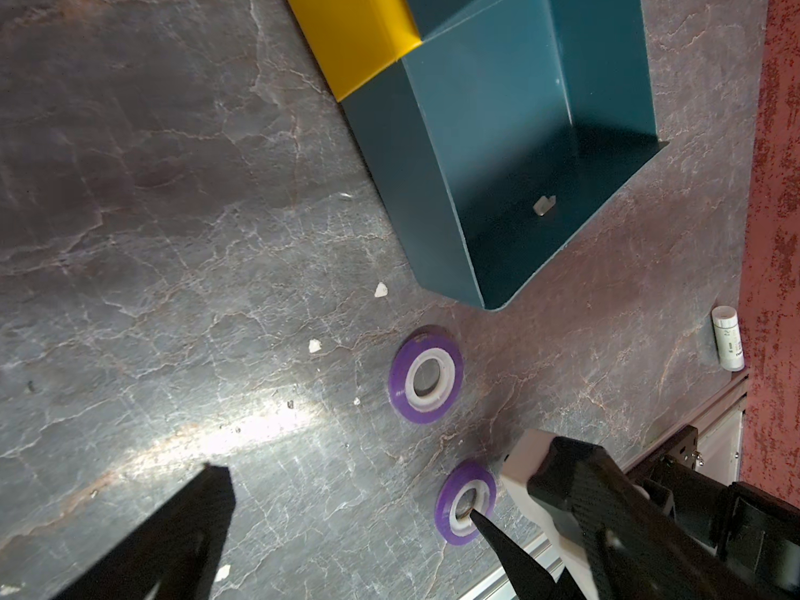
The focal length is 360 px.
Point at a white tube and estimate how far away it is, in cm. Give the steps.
Position in the image: (727, 340)
Endpoints: (722, 305), (733, 371)
Size in the image = √((733 − 722)² + (371 − 305)²) = 67 px
True size ≈ 9.7 cm
Depth = focal length × true size ÷ size in the image = 360 × 9.7 ÷ 67 = 52.1 cm
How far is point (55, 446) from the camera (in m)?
0.145
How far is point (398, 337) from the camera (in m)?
0.226
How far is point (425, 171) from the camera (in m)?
0.159
